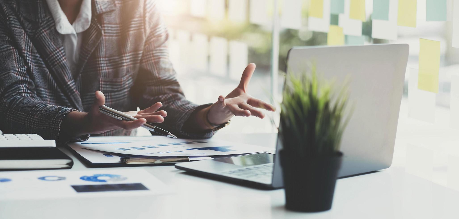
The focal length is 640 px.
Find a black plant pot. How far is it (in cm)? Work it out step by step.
Position in the image: (309, 181)
Edges: (304, 211), (313, 157)
Size in pixels = sqrt((313 - 304)**2 + (211 - 157)**2) = 55 px
Physical size ~ 6.3 cm
Depth = focal length * physical size / size in pixels = 640 * 6.3 / 55 = 73.3 cm
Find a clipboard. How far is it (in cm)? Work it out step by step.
Position in the image: (127, 161)
Edges: (67, 149), (188, 161)
Size in pixels = sqrt((188 - 67)**2 + (161 - 149)**2) = 122 px
Physical size ~ 17.9 cm
Depth = focal length * physical size / size in pixels = 640 * 17.9 / 122 = 93.9 cm
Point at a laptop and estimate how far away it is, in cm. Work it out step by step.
Position in the image: (361, 128)
Edges: (212, 178), (406, 60)
Size in pixels = sqrt((406 - 212)**2 + (178 - 60)**2) = 227 px
Physical size ~ 30.5 cm
Depth = focal length * physical size / size in pixels = 640 * 30.5 / 227 = 86.0 cm
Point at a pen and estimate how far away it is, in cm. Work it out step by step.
Position in the image: (130, 118)
Edges: (98, 108), (175, 137)
Size in pixels = sqrt((175 - 98)**2 + (137 - 108)**2) = 82 px
Physical size ~ 13.2 cm
Depth = focal length * physical size / size in pixels = 640 * 13.2 / 82 = 103.0 cm
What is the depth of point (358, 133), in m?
0.84
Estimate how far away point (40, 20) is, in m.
1.34
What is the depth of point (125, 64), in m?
1.43
